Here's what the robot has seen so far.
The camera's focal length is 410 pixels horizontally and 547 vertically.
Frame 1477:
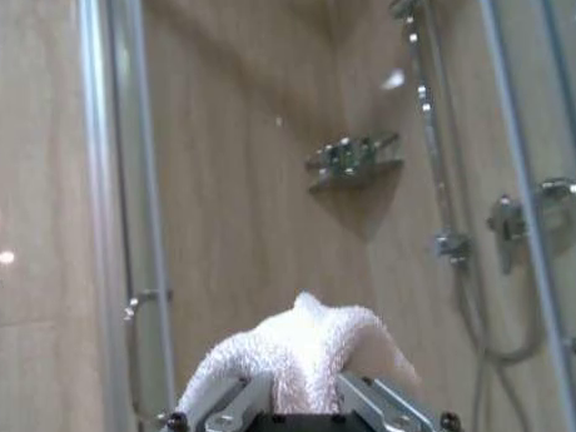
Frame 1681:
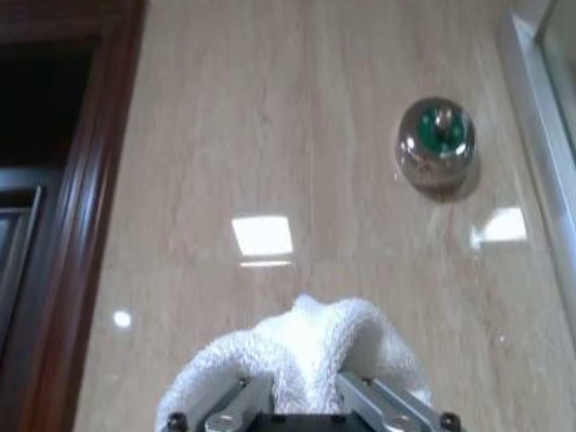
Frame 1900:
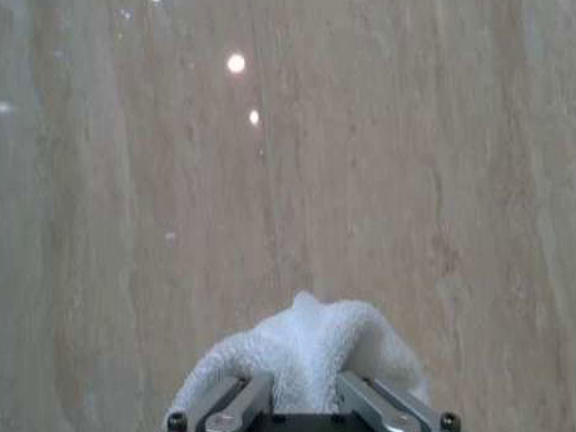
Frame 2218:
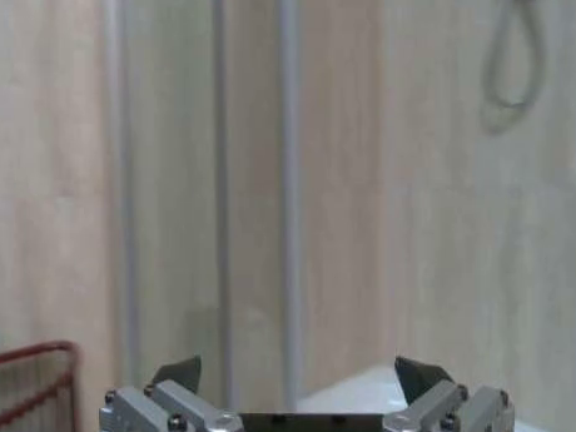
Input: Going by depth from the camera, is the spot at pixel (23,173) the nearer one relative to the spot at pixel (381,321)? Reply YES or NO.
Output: YES
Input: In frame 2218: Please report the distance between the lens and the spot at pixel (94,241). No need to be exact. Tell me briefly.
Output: Maybe 763 millimetres.
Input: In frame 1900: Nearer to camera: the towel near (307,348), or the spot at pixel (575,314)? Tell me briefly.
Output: the towel near (307,348)
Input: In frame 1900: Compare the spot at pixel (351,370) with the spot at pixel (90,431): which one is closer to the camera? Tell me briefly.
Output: It's the spot at pixel (351,370).
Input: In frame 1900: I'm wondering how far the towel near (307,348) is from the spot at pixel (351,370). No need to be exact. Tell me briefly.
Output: About 20 millimetres, straight-line.
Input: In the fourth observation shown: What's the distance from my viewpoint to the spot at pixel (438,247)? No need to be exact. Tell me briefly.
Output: The depth is 1147 millimetres.
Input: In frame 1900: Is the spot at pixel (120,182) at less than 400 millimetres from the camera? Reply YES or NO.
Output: YES
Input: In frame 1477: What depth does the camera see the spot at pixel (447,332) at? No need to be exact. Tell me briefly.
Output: 1081 millimetres.
